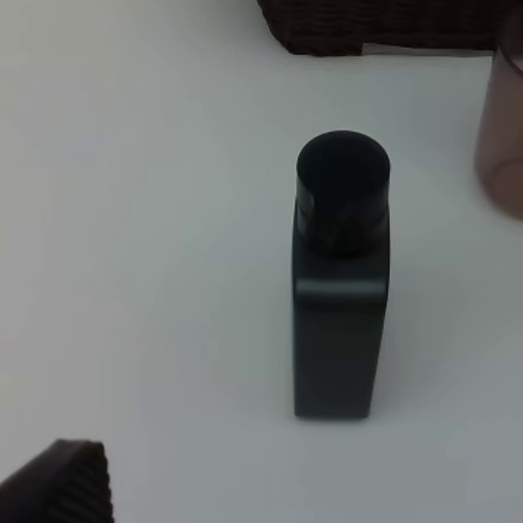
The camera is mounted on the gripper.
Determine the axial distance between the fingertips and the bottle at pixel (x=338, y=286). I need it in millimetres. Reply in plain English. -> Roughly 165 mm.
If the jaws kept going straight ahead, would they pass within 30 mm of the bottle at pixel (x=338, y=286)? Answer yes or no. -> no
